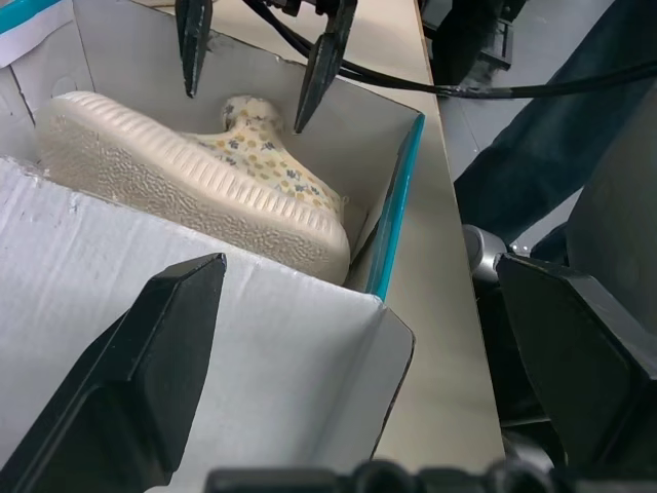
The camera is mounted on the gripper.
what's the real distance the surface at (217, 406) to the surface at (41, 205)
Around 0.082 metres
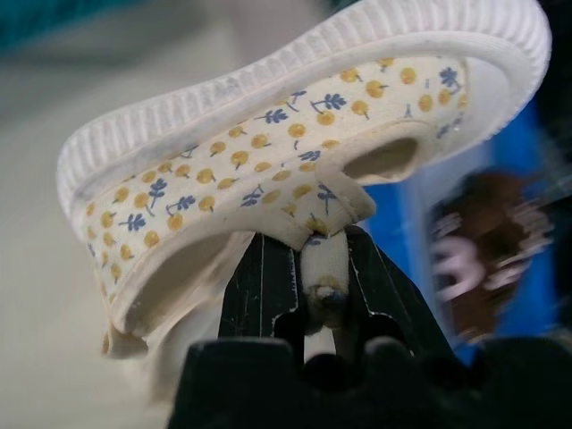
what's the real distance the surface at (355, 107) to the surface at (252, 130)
Around 0.029 metres
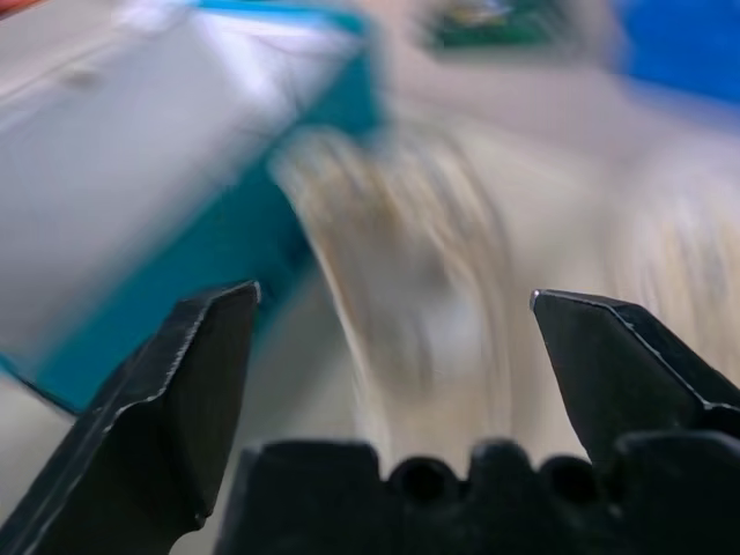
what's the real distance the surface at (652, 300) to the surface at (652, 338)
Around 0.117 metres
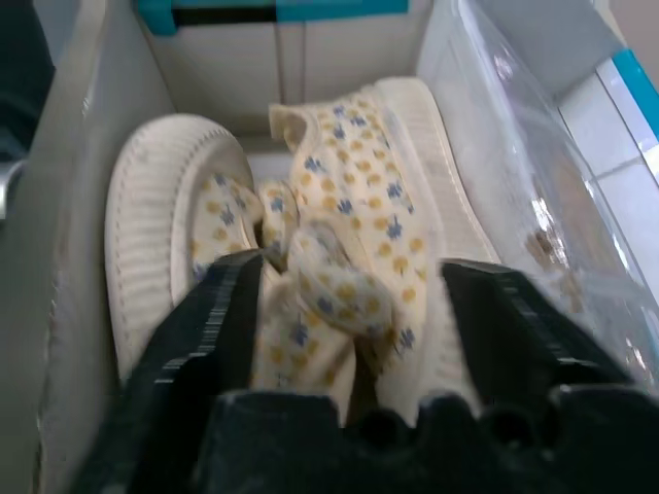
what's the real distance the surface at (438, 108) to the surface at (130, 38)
Around 0.124 metres
